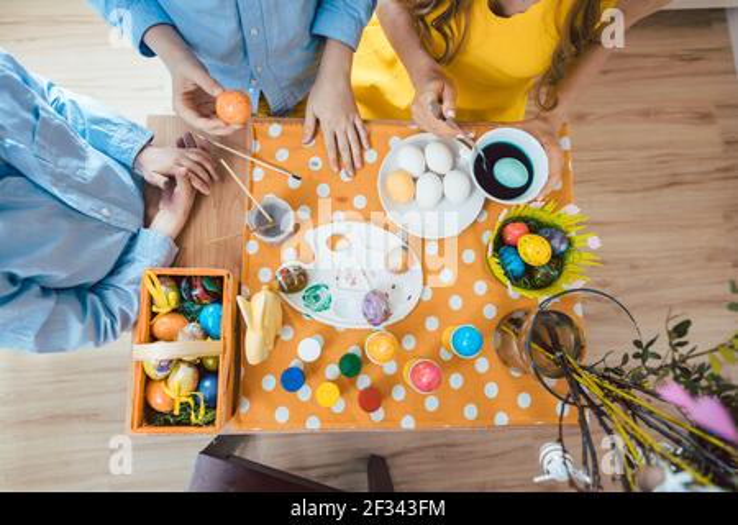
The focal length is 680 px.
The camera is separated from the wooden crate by 1032mm.
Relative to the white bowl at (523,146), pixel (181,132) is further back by 191mm.
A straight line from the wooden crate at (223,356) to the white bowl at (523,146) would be 596mm long.
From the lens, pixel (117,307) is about 1189mm away.
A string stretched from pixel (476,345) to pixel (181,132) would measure 707mm.
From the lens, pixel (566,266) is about 1087mm away.
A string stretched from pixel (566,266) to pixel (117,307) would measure 771mm.
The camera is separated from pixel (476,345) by 1081mm.
